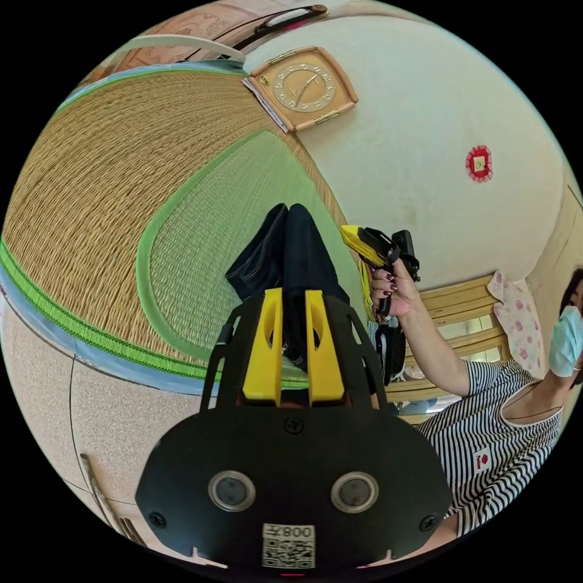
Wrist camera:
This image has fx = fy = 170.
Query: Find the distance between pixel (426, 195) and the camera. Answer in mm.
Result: 790 millimeters
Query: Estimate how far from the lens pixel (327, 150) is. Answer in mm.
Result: 713 millimeters
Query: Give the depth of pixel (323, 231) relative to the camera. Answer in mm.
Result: 662 millimeters
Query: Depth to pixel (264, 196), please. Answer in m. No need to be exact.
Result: 0.35 meters
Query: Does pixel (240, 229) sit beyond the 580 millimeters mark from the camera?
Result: nope
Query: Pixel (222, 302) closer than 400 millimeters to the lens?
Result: yep
